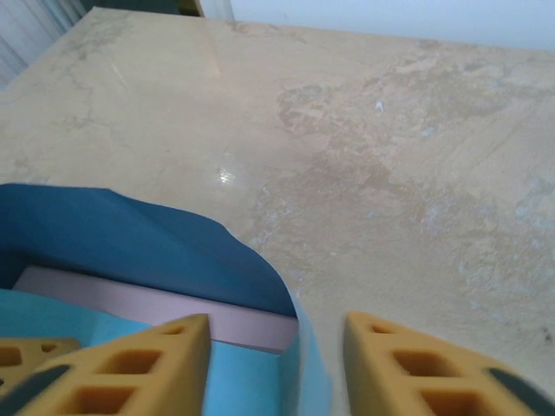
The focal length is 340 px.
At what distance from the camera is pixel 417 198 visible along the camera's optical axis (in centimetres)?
31.8

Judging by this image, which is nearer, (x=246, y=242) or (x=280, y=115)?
(x=246, y=242)

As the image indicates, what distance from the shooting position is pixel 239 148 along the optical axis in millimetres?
388

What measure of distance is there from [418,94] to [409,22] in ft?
0.469

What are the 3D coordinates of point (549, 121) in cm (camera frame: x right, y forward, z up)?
(27.3, 33.8, 8.4)

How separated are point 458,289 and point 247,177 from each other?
22.1 cm

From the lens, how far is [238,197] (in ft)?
1.158

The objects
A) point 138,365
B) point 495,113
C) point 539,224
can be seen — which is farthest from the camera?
point 495,113

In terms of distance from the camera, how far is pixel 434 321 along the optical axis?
261 mm

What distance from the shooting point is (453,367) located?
0.212 feet

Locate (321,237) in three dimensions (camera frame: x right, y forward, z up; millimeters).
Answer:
(42, 314, -29)

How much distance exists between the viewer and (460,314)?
10.26 inches

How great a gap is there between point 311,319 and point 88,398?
23.3 centimetres

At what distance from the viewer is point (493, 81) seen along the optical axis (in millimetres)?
377

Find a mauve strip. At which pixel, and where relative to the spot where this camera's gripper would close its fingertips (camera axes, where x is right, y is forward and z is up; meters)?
(157,303), offset (-0.053, 0.057, -0.010)

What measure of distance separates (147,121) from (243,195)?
18.6 cm

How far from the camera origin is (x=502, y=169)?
0.319m

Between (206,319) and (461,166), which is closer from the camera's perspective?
(206,319)
